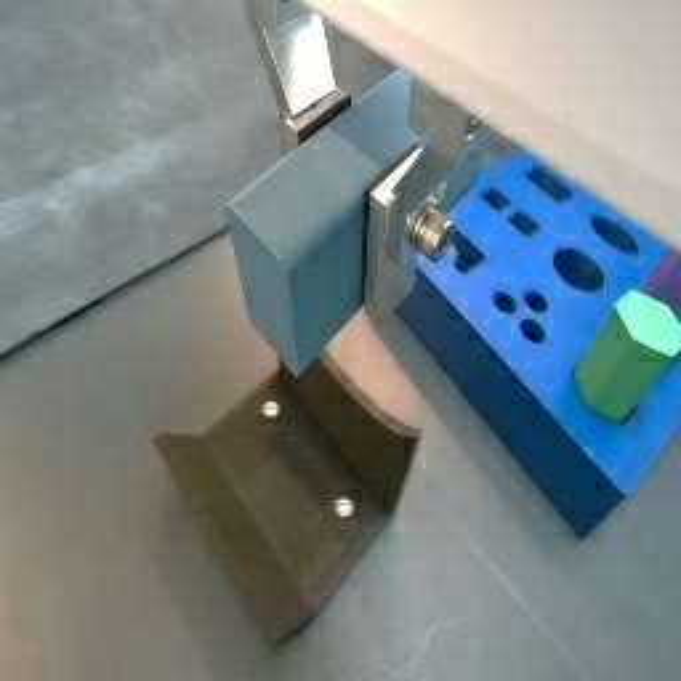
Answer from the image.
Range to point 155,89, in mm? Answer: 384
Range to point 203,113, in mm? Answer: 407
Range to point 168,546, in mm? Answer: 259
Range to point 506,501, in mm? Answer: 292
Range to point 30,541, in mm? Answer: 254
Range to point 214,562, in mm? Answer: 256
